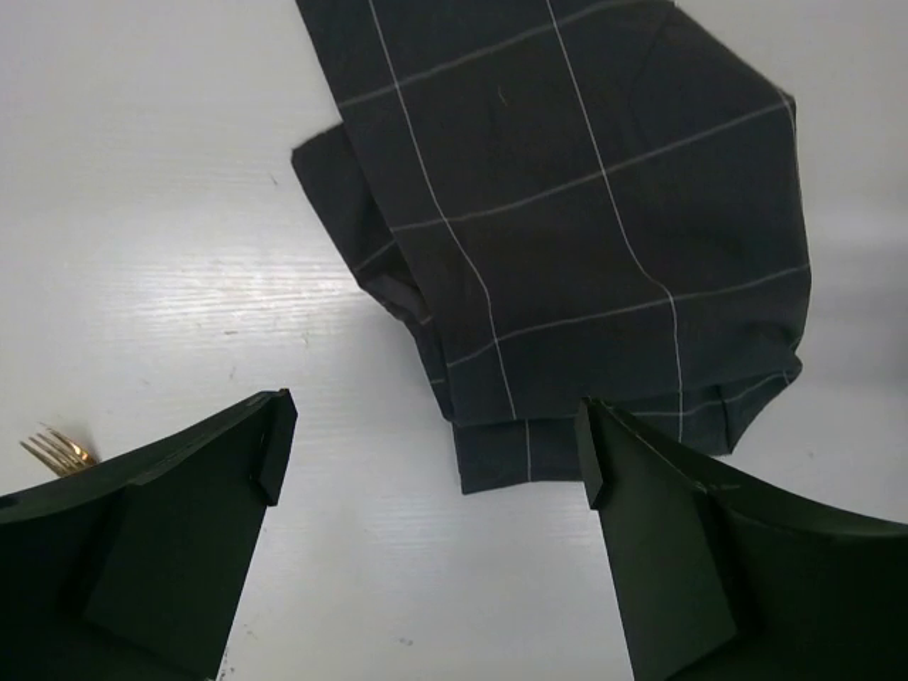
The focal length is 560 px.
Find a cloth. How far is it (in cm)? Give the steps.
Location: (556, 183)
Edge pixels: (336, 246), (806, 246)
Size in pixels = 806 - 336 = 470 px
Physical size ≈ 27.2 cm
Distance from the camera = focal length × physical size / size in pixels = 560 × 27.2 / 470 = 32.4 cm
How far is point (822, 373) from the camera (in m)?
0.378
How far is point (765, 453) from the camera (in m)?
0.381
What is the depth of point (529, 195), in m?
0.336
